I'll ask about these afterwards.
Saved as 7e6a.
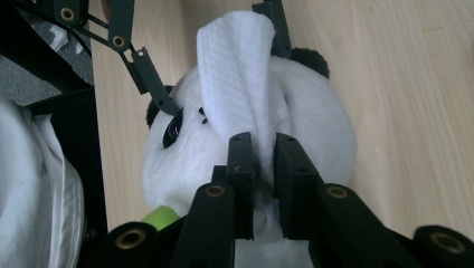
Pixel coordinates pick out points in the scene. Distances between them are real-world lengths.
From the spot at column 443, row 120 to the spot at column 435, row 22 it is 0.093 m.
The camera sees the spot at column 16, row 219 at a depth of 0.244 m.
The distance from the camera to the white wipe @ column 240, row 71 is 0.100 m.
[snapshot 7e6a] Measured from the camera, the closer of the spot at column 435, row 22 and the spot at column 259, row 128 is the spot at column 259, row 128.
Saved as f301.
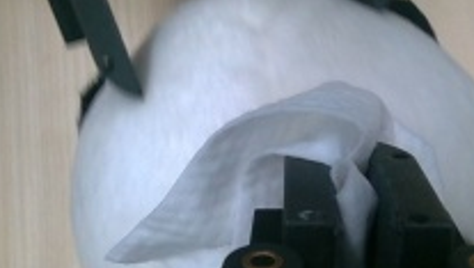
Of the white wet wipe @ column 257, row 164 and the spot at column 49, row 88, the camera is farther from the spot at column 49, row 88.
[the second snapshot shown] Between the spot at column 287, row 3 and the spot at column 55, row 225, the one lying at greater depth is the spot at column 55, row 225.
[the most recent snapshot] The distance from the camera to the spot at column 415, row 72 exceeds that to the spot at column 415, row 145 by 0.024 m.
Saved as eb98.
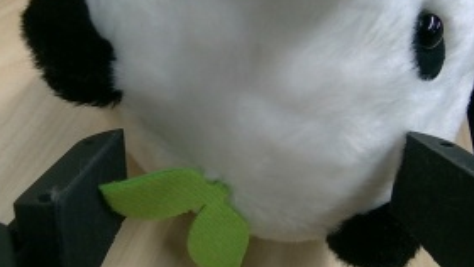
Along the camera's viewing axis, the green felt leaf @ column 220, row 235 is 0.087 m out.
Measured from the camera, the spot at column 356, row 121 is 0.076 m away.
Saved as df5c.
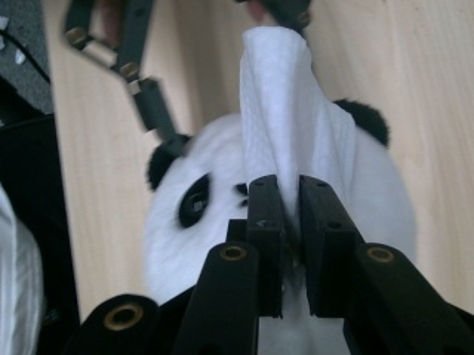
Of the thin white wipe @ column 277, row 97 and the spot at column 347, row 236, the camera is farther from the thin white wipe @ column 277, row 97.
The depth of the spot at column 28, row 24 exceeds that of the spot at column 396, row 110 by 0.771 m.
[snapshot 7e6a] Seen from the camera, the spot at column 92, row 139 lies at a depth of 0.335 m.
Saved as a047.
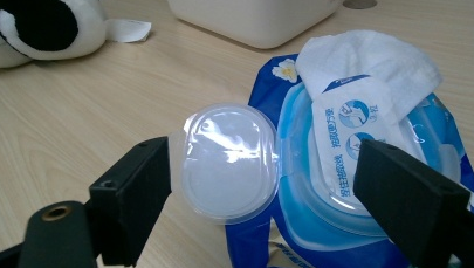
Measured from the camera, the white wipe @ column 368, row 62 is 0.161 m away.
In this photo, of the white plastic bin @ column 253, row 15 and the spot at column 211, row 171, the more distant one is the white plastic bin @ column 253, row 15.
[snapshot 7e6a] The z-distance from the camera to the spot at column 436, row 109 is 0.211 m.
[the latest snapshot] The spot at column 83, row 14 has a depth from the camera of 0.351 m.
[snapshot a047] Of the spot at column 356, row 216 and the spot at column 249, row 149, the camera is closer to the spot at column 356, row 216.
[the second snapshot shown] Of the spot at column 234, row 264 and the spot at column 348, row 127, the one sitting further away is the spot at column 348, row 127.
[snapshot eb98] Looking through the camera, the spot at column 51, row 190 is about 0.062 m away.
